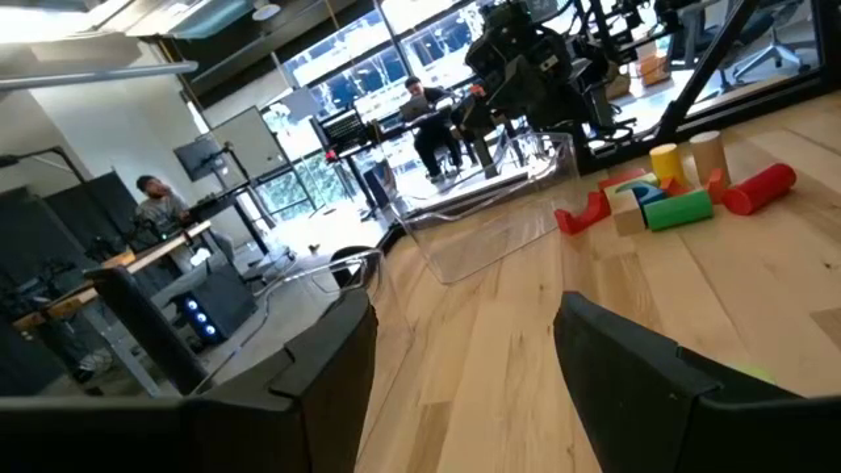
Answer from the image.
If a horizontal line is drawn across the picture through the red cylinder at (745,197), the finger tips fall below it.
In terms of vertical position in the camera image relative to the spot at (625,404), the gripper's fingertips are further up.
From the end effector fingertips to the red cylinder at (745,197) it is 41 cm.
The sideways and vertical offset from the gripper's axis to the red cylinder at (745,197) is 29 cm right and 4 cm down.
